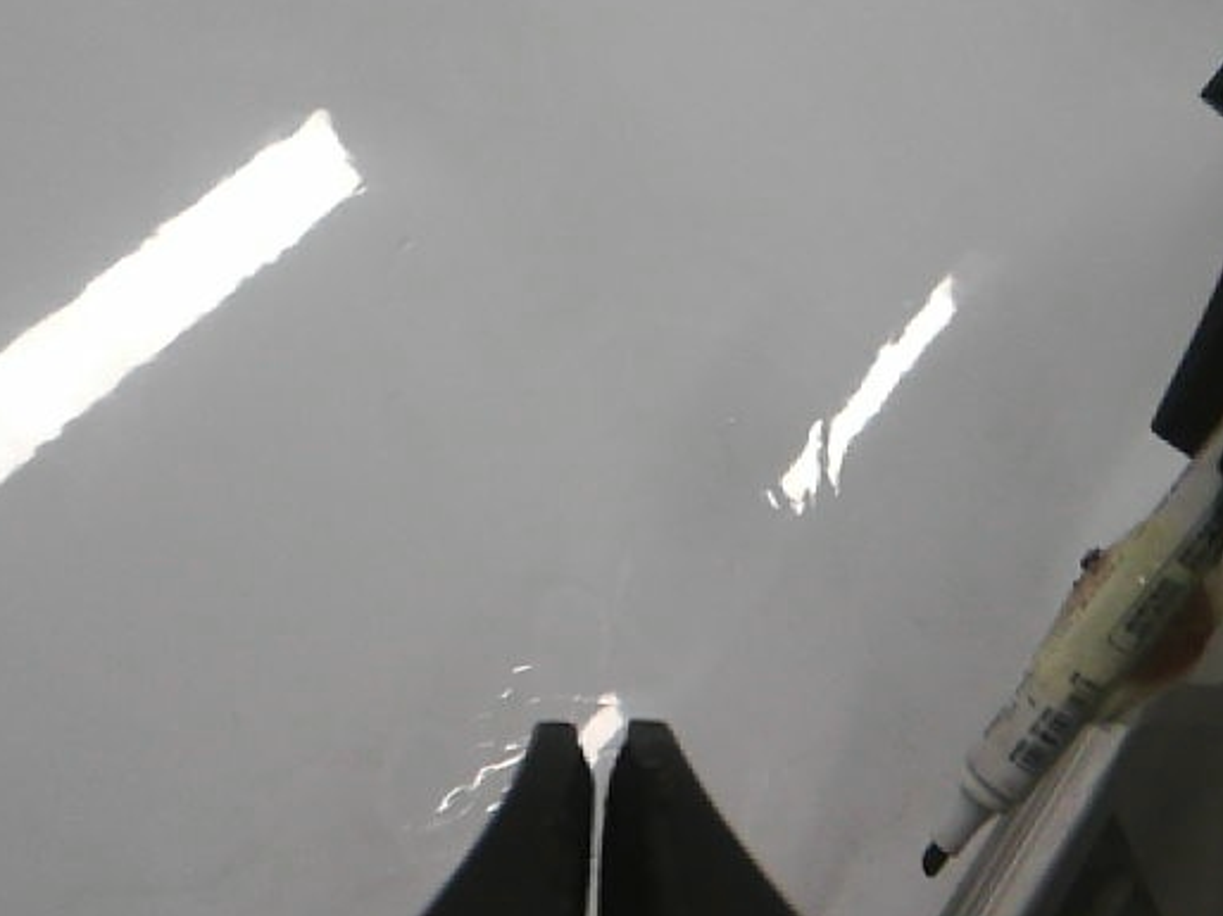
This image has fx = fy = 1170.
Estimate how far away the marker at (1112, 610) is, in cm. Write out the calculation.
Physical size ≈ 8.7 cm
Endpoints: (952, 803), (1222, 480)
Size in pixels = √((1222 − 952)² + (803 − 480)²) = 421 px
Depth = focal length × physical size ÷ size in pixels = 1170 × 8.7 ÷ 421 = 24.2 cm
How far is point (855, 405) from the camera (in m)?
0.377
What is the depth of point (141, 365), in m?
0.322
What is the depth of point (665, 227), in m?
0.388
